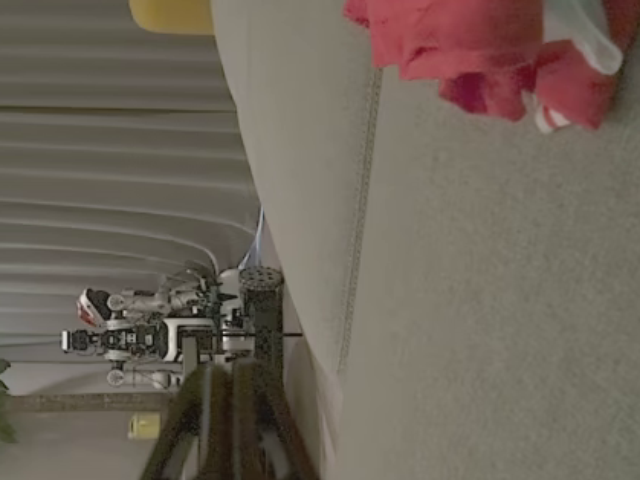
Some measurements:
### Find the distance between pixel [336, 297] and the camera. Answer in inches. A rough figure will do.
around 29 in

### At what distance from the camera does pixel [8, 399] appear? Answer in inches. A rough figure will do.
around 154 in

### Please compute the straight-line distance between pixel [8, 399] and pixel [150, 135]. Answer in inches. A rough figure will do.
around 64 in

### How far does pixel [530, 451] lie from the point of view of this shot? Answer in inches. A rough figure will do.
around 10 in

